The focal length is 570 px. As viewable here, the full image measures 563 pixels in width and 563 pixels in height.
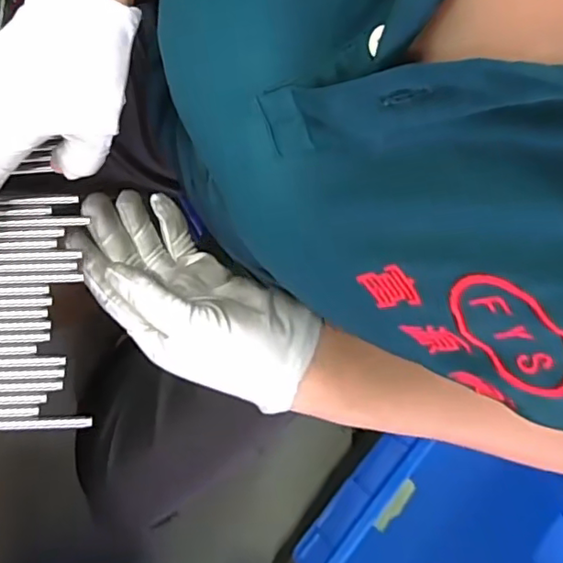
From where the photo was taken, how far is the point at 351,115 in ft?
0.647

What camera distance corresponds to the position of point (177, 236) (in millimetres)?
345

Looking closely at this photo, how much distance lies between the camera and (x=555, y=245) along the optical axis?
195 mm

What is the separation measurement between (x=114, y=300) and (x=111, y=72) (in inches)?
4.93

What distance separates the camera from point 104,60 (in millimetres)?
243

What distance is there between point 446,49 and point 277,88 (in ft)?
0.195

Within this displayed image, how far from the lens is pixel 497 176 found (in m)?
0.192

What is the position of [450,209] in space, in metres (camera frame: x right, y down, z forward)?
(0.053, -0.027, 0.204)

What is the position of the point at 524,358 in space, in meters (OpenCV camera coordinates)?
(0.077, 0.020, 0.226)

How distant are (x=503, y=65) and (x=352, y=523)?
916 millimetres

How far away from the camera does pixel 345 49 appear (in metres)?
0.195

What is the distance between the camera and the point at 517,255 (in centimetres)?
20.1

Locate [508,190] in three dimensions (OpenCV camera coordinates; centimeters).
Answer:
(6.7, -3.1, 19.3)

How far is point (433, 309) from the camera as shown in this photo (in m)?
0.227

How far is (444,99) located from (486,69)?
21mm

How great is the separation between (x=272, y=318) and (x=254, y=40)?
15.2 centimetres

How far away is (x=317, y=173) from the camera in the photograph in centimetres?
22.0

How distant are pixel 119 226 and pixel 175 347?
7.8cm
